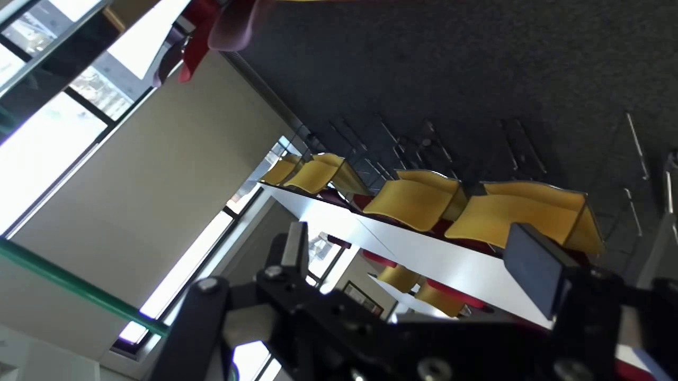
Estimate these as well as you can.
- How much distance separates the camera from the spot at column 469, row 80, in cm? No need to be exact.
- 215 centimeters
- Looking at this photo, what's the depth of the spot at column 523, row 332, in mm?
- 95 millimeters
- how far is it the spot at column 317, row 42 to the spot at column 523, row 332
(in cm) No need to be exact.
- 289 centimeters
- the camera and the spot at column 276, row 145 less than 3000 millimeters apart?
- no
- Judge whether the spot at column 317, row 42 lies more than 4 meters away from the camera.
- no
